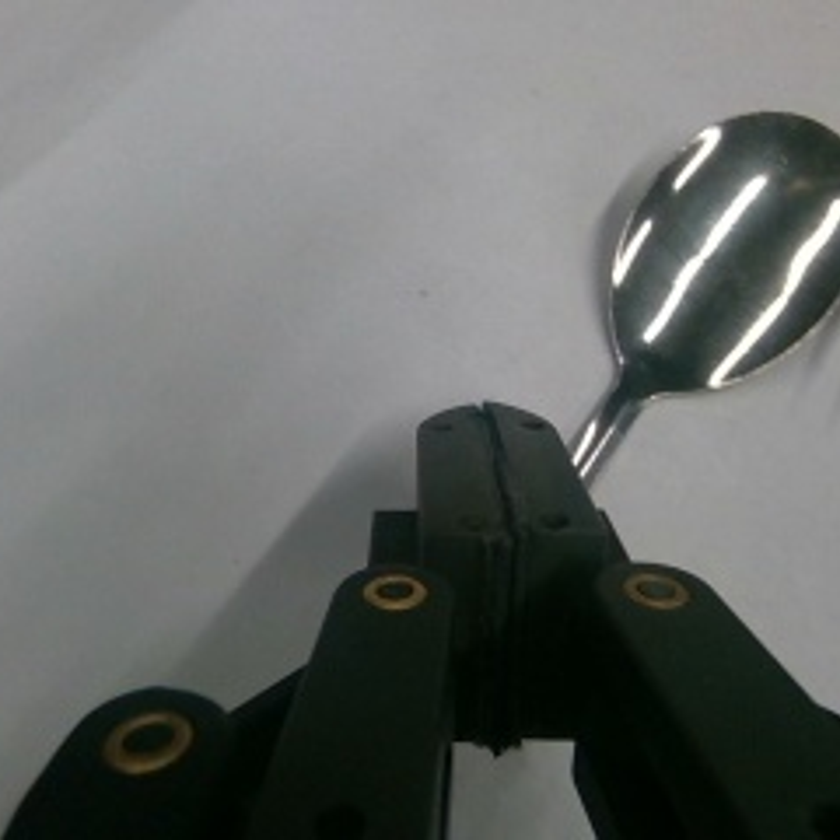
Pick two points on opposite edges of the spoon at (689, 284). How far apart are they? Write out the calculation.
Physical span ≈ 3.4 cm
Edge pixels: (628, 224), (767, 362)
Span in pixels = √((767 − 628)² + (362 − 224)²) = 196 px
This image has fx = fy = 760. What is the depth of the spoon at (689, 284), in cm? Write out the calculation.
Distance from the camera = focal length × physical span ÷ span in pixels = 760 × 3.4 ÷ 196 = 13.2 cm
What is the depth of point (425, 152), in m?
0.138
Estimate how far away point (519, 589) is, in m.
0.075
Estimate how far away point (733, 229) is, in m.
0.125
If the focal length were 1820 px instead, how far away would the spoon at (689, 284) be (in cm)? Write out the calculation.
Distance from the camera = focal length × physical span ÷ span in pixels = 1820 × 3.4 ÷ 196 = 31.6 cm
